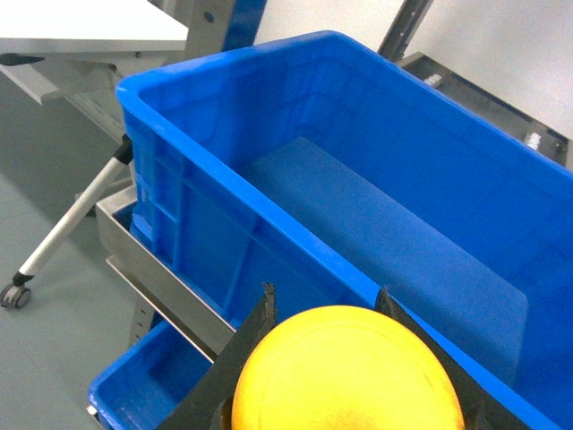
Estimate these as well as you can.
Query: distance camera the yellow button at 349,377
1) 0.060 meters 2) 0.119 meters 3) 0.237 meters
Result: 1)
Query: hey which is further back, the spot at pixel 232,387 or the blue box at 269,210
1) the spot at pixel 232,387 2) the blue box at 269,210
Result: 2)
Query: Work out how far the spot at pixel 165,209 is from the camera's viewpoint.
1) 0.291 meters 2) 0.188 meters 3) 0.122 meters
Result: 1)
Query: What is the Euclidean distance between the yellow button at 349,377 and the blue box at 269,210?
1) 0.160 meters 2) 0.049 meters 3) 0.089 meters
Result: 1)
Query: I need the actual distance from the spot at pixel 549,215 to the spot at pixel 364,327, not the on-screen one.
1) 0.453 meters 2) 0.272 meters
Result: 1)
